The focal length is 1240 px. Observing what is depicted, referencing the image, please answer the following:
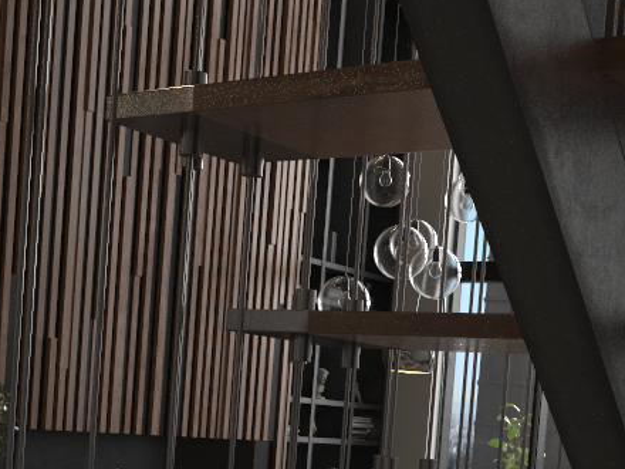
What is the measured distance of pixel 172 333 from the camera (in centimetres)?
787

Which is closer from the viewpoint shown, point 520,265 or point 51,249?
point 520,265

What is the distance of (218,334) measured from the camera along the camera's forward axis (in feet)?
26.8

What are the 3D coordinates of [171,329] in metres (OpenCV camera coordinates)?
(-0.88, 0.59, 7.85)

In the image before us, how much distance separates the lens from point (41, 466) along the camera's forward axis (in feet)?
24.7

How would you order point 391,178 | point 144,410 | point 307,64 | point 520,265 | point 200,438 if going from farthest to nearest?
point 307,64
point 200,438
point 144,410
point 391,178
point 520,265

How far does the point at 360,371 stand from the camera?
10174mm

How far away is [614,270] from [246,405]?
7347 mm

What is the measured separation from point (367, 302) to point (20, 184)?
2.30m

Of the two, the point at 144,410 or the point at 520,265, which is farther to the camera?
the point at 144,410

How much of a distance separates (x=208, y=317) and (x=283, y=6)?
2.21m

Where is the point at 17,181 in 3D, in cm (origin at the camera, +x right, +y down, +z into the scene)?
(-158, -27, 696)

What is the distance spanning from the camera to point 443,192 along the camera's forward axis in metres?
10.0

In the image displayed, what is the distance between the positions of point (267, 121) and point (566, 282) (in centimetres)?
47

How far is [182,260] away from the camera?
4.93 ft

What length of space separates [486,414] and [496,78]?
8.94 meters

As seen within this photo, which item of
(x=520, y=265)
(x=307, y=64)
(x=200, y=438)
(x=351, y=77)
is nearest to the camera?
(x=520, y=265)

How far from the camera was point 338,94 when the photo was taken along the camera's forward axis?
1.33 m

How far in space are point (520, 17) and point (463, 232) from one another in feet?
30.1

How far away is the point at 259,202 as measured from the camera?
856 centimetres

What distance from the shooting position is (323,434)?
384 inches

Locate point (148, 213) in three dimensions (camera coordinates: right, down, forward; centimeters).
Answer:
(-99, -11, 773)
